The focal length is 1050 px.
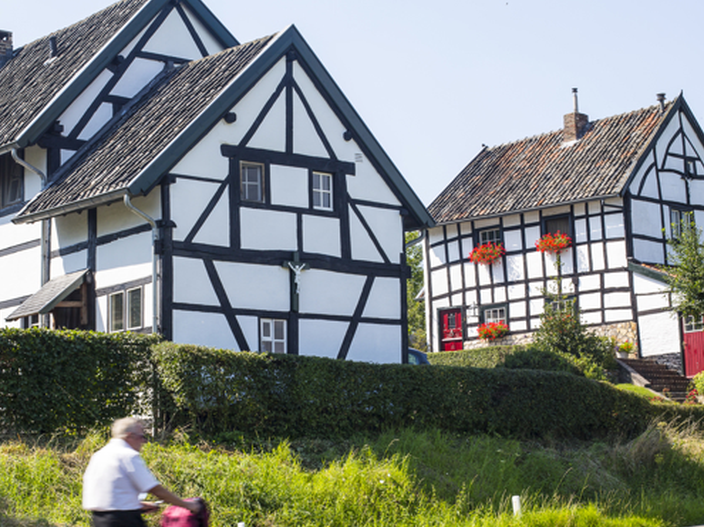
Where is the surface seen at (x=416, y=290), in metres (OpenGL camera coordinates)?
(3.88, -1.65, -64.59)

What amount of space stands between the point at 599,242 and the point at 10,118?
18.1 m

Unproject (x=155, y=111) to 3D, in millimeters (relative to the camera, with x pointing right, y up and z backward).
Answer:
(-3912, 3036, -20790)

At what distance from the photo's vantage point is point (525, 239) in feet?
112

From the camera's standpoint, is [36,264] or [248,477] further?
[36,264]

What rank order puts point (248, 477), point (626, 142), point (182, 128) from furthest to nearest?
point (626, 142)
point (182, 128)
point (248, 477)

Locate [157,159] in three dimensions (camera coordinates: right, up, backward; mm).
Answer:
(-3370, 1797, -18044)

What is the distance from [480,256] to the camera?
115 feet

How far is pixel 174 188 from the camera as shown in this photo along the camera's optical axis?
729 inches

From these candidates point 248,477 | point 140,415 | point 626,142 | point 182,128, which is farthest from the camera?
point 626,142

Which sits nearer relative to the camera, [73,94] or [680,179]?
[73,94]

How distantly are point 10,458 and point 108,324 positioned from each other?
24.6ft

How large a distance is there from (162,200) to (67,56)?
23.0 feet

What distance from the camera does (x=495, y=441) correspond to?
16317 mm

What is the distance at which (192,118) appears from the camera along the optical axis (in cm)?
1901

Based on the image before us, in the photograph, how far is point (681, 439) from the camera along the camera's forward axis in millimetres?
17623

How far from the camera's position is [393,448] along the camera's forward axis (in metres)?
14.9

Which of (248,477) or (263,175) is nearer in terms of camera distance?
(248,477)

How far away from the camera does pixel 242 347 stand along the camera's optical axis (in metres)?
19.0

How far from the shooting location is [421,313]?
63675 mm

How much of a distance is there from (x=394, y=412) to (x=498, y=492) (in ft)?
9.06

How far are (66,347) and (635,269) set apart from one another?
68.9ft

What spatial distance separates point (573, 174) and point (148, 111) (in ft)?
54.2
